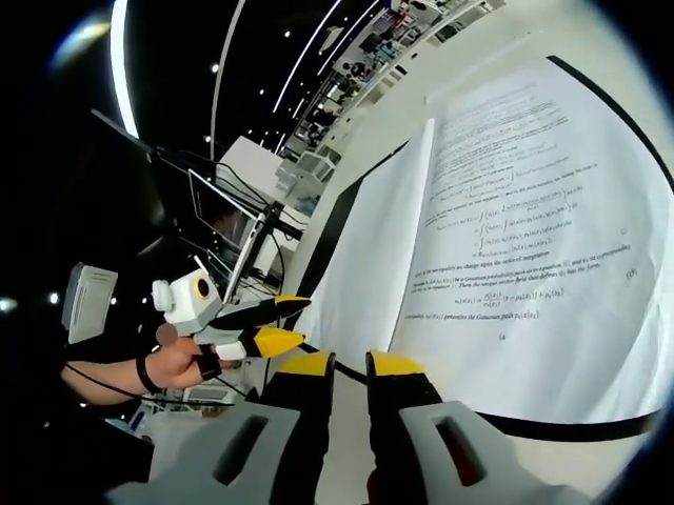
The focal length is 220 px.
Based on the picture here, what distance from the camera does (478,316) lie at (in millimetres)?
91

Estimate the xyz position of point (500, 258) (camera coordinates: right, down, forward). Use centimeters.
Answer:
(7.9, 0.1, 9.3)

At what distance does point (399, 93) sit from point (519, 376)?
0.792m

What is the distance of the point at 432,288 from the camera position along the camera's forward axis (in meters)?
0.127

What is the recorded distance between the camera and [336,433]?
0.136m

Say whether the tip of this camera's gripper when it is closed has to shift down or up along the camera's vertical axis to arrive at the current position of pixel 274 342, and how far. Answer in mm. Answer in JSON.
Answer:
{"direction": "down", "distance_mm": 23}

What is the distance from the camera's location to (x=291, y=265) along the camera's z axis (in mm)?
574

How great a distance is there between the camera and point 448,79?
28.6 centimetres

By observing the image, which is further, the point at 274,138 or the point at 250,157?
the point at 274,138

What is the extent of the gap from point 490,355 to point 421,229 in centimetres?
11.0

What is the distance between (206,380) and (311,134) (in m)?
5.324

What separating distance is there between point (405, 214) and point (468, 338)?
0.131 meters

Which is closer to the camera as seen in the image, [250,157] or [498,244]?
[498,244]

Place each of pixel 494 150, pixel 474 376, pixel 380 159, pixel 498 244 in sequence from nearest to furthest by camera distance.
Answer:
pixel 474 376 → pixel 498 244 → pixel 494 150 → pixel 380 159

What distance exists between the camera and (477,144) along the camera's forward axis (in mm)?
141

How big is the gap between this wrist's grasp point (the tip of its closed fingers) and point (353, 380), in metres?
0.051

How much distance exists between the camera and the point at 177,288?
0.206 meters

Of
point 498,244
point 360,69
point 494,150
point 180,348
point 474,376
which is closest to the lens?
point 474,376

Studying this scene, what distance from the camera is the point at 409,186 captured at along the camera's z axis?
21.5 centimetres

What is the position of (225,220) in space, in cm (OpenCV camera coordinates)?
(-37.6, -11.5, 61.8)

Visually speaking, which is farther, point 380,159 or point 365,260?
point 380,159

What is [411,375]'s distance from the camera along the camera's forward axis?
0.289 ft

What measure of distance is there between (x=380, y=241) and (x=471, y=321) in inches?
5.29

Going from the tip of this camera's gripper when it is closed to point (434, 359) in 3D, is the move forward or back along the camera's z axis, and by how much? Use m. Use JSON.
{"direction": "back", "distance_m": 0.024}

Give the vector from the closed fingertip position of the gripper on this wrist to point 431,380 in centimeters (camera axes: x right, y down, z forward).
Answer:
(4.0, 0.2, -3.0)

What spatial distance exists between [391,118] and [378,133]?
0.174 feet

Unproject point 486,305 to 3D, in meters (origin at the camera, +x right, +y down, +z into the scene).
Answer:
(0.067, 0.023, 0.090)
